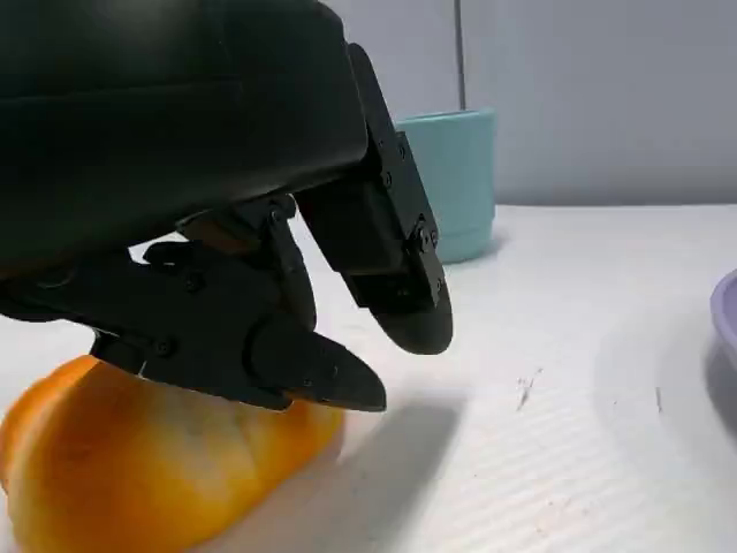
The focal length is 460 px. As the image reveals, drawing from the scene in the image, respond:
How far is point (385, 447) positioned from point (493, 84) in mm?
386

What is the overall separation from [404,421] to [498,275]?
14.7 cm

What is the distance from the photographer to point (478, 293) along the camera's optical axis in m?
0.262

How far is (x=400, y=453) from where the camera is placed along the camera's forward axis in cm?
14.6

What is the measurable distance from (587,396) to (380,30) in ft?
1.366

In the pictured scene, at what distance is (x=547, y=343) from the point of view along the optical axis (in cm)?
19.9

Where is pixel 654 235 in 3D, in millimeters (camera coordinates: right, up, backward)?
(198, 30, -318)

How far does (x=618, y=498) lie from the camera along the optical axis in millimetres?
119

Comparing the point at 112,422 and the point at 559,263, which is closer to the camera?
the point at 112,422

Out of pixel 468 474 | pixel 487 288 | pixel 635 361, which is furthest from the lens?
pixel 487 288

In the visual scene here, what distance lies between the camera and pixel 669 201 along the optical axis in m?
0.409

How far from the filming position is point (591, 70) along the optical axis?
1.288 feet

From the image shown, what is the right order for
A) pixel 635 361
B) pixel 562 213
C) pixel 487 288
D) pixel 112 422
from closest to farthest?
pixel 112 422 < pixel 635 361 < pixel 487 288 < pixel 562 213

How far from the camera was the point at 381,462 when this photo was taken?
143mm

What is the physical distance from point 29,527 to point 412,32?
1.525ft

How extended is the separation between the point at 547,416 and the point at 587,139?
0.343 metres

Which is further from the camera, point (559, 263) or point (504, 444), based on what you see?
point (559, 263)

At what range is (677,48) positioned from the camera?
363mm

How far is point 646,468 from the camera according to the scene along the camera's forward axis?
0.419 feet

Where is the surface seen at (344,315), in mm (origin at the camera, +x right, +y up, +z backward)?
(-17, -21, -256)

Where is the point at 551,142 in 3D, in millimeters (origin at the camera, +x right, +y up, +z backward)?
(167, 130, -428)

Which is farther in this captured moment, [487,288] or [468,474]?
[487,288]

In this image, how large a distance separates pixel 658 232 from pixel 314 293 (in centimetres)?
24.7
